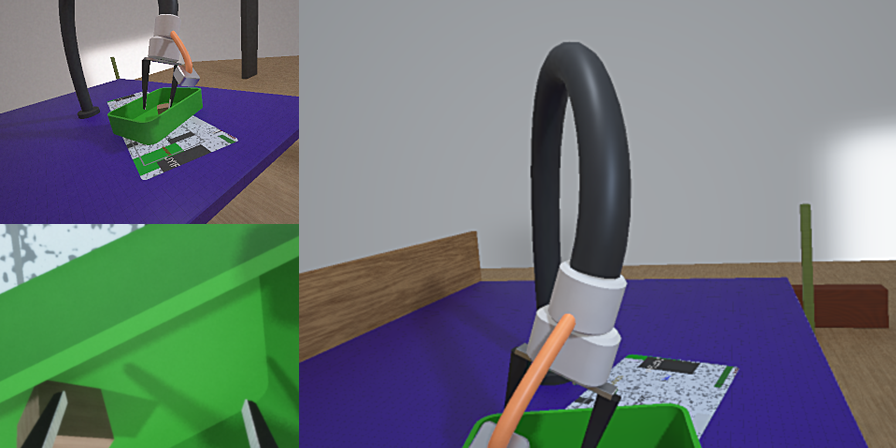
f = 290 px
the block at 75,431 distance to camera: 13.8 centimeters
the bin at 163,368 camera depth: 18.1 centimeters
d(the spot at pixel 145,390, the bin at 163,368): 1.9 centimeters
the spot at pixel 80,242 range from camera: 12.6 centimeters
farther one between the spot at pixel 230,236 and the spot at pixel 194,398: the spot at pixel 194,398
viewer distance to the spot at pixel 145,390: 18.6 centimeters
